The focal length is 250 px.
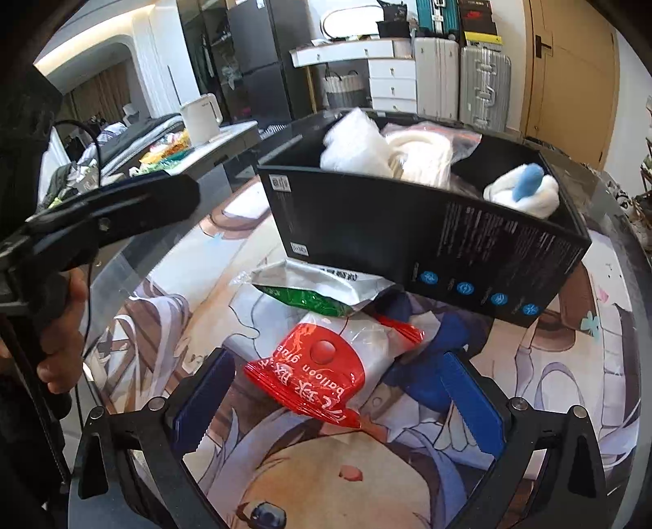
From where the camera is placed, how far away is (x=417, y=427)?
0.100 m

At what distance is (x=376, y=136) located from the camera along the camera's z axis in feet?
0.411

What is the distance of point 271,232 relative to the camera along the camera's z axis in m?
0.202

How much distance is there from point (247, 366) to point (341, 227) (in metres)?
0.087

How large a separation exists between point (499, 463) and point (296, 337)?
0.317ft

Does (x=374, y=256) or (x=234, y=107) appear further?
(x=234, y=107)

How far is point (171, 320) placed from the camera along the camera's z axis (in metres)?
0.156

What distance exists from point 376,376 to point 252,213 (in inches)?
7.54

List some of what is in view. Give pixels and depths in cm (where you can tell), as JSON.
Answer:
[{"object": "clear bag", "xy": [424, 156]}, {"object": "black box", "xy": [428, 236], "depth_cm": 11.1}]

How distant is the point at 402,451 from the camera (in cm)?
9.4

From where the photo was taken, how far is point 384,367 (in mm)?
108

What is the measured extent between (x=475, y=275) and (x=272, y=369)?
0.357 ft

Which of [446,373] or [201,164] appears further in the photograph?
[201,164]

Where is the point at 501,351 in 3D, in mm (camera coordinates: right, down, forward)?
(93, 40, 116)

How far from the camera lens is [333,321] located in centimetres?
11.7

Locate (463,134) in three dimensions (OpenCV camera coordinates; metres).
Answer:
(0.086, -0.102, 0.135)

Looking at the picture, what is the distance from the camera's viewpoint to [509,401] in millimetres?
61

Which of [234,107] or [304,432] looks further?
[234,107]
